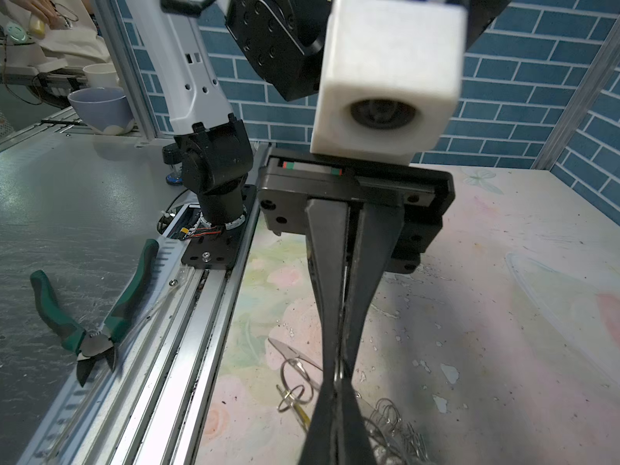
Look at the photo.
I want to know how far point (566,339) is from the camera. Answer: Depth: 29.8cm.
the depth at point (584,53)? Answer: Roughly 53.8cm.
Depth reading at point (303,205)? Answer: Depth: 12.9cm.
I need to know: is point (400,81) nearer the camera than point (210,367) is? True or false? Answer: True.
